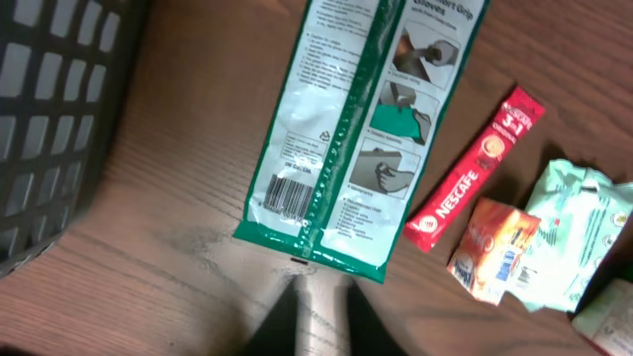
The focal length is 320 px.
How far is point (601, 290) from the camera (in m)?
0.28
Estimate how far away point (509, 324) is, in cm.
30.1
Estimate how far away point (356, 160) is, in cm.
26.1
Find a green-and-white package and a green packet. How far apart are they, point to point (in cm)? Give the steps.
Green-and-white package: at (581, 206), depth ≈ 26.1 cm
Green packet: at (381, 50), depth ≈ 24.9 cm
Offset across the image ≈ 20.7 cm
Depth offset = 26.1 − 24.9 = 1.2 cm
Total distance = √(offset across the image² + depth offset²) = √(20.7² + 1.2²) = 20.7 cm
